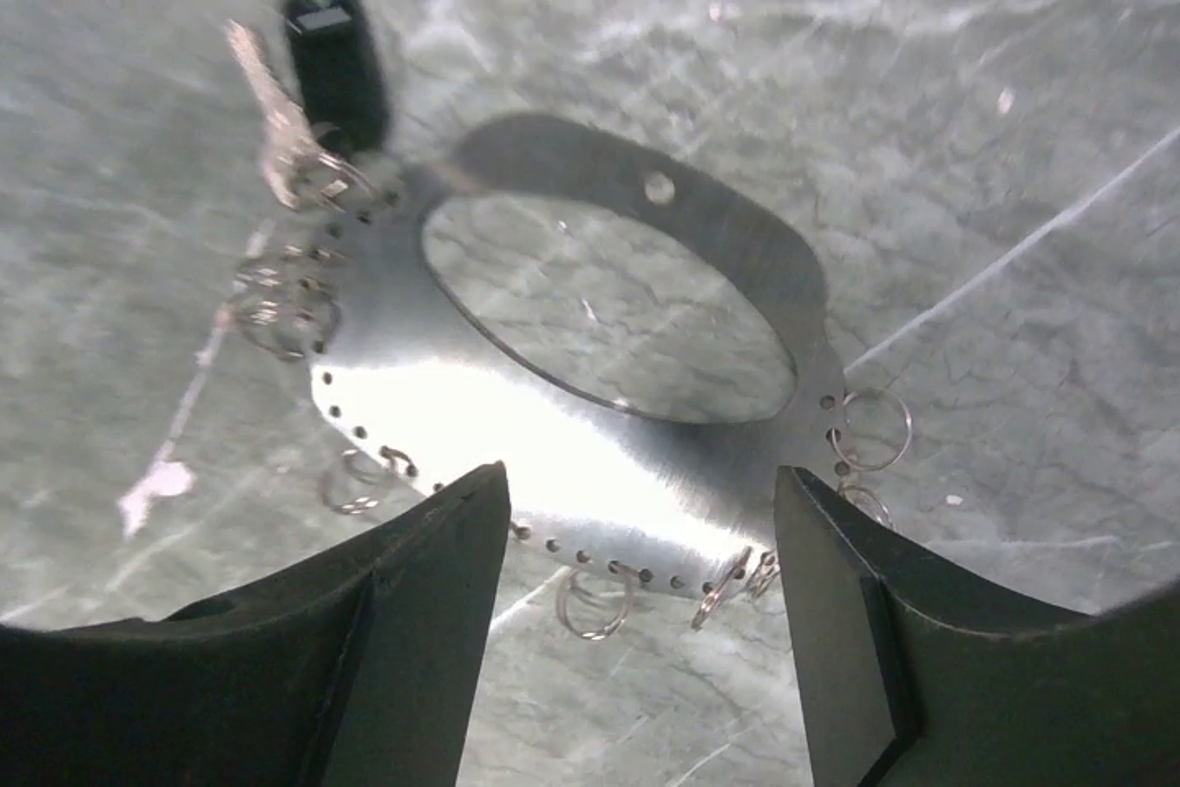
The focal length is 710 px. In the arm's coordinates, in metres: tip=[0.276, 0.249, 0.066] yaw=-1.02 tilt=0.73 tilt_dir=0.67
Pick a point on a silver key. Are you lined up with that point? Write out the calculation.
Silver key: at (292, 148)
Going straight down, the gripper lands at: (673, 427)
Error right in the image ~ -0.108 m
Error up in the image ~ 0.080 m
Image right, in the arm's axes = (cos(yaw), sin(yaw)) = (cos(-1.02), sin(-1.02)) = (0.523, -0.852)
Image up, in the arm's axes = (-sin(yaw), cos(yaw)) = (0.852, 0.523)
Move = error right * image right + error up * image up = -0.108 * (0.523, -0.852) + 0.080 * (0.852, 0.523) = (0.012, 0.134) m
Goal = tip + move = (0.276, 0.249) + (0.012, 0.134) = (0.288, 0.383) m
Distance to move = sqrt(0.012**2 + 0.134**2) = 0.135 m
Lined up (within 0.02 m)? 0.135 >= 0.02, so no
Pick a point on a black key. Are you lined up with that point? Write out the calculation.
Black key: at (346, 102)
Going straight down, the gripper lands at: (673, 427)
Error right in the image ~ -0.090 m
Error up in the image ~ 0.092 m
Image right, in the arm's axes = (cos(yaw), sin(yaw)) = (cos(-1.02), sin(-1.02)) = (0.523, -0.852)
Image up, in the arm's axes = (-sin(yaw), cos(yaw)) = (0.852, 0.523)
Move = error right * image right + error up * image up = -0.090 * (0.523, -0.852) + 0.092 * (0.852, 0.523) = (0.031, 0.125) m
Goal = tip + move = (0.276, 0.249) + (0.031, 0.125) = (0.307, 0.374) m
Distance to move = sqrt(0.031**2 + 0.125**2) = 0.129 m
Lined up (within 0.02 m)? 0.129 >= 0.02, so no
